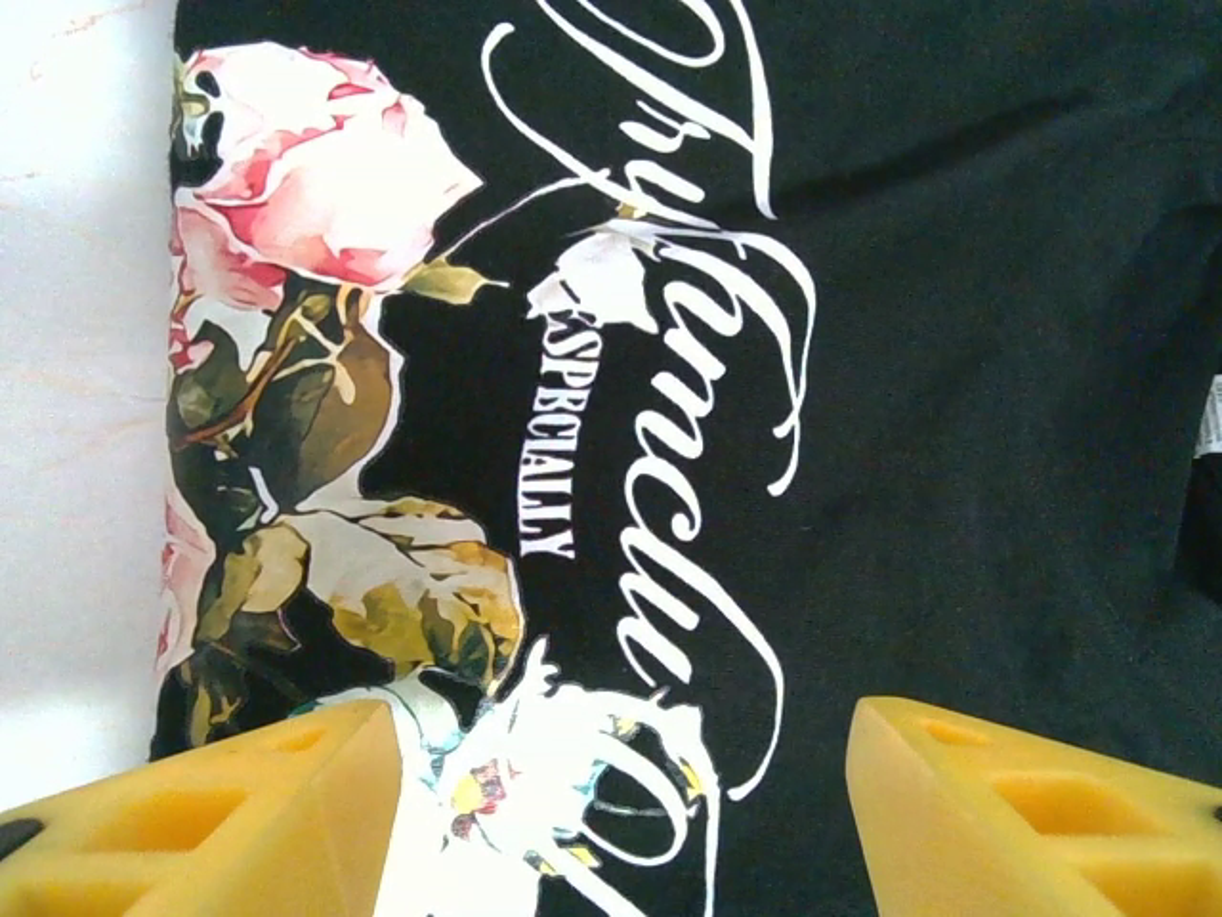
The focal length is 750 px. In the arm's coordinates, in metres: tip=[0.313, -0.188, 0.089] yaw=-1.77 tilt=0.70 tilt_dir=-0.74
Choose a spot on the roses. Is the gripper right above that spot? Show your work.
Roses: at (306, 249)
Spot straight below the gripper: (494, 669)
Offset right in the picture ≈ -0.040 m
Offset up in the picture ≈ 0.075 m
Picture right, in the arm's axes = (cos(yaw), sin(yaw)) = (cos(-1.77), sin(-1.77)) = (-0.198, -0.980)
Picture up, in the arm's axes = (-sin(yaw), cos(yaw)) = (0.980, -0.198)
Move = offset right * picture right + offset up * picture up = -0.040 * (-0.198, -0.980) + 0.075 * (0.980, -0.198) = (0.081, 0.024) m
New position = tip + move = (0.313, -0.188) + (0.081, 0.024) = (0.394, -0.164) m
Length of the move = sqrt(0.081^2 + 0.024^2) = 0.084 m
Lined up (within 0.02 m)? 0.084 >= 0.02, so no
